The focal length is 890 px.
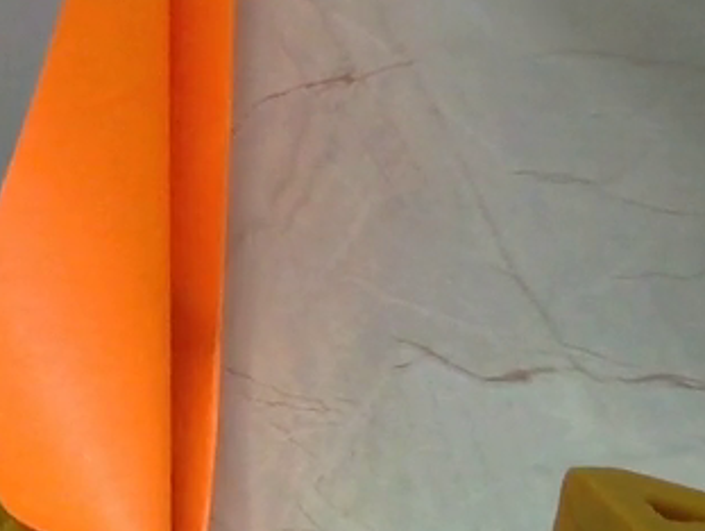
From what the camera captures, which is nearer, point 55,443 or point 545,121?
point 545,121

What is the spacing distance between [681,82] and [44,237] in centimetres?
10.0

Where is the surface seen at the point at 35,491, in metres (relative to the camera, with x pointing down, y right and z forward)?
(0.044, -0.063, 0.174)

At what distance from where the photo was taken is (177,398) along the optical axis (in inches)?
7.53

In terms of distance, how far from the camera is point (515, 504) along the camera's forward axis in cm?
14.4

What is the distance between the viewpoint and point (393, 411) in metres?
0.158

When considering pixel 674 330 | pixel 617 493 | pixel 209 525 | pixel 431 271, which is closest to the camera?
pixel 617 493

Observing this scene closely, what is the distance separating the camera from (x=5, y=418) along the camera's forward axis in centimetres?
16.2

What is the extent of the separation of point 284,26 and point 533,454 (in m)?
0.081

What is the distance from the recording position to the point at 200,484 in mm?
197

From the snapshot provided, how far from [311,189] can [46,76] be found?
50 mm

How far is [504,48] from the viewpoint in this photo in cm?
12.4

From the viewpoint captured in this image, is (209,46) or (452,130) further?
(209,46)

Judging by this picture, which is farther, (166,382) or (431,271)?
(166,382)

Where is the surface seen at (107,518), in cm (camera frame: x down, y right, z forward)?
(5.1, -4.9, 17.9)

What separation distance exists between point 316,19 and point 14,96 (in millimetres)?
125

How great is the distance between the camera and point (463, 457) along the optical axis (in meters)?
0.149

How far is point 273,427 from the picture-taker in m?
0.185

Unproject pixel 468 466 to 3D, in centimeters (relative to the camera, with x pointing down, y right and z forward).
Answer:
(3.2, 1.8, 14.9)

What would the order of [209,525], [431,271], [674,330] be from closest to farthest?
[674,330] < [431,271] < [209,525]

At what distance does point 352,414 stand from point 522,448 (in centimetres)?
3.7

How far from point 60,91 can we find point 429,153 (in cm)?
6.0

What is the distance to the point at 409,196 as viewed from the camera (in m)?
0.143
